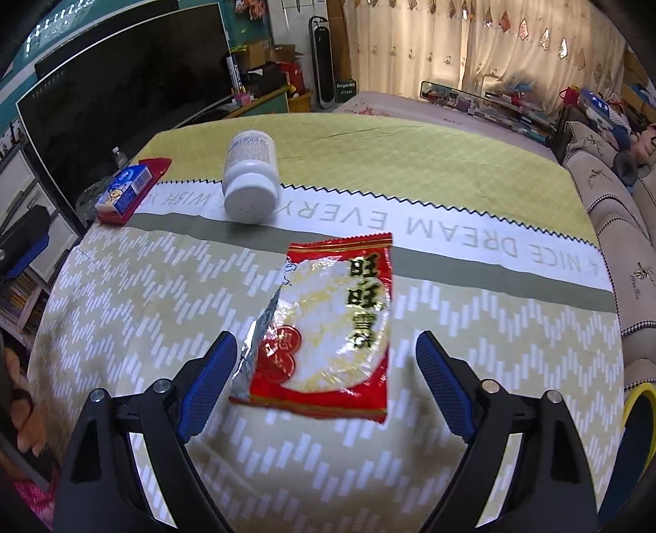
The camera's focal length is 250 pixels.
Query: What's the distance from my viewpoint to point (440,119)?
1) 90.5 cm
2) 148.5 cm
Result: 2
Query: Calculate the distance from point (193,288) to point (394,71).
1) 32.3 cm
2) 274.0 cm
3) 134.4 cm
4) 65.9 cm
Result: 2
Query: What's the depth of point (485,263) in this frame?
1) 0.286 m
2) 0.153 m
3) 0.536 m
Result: 2
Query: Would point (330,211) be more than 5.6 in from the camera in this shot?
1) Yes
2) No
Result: 1
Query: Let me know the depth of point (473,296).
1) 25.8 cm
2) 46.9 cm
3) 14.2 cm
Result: 3
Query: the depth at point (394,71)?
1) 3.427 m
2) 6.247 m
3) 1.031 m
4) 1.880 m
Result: 4
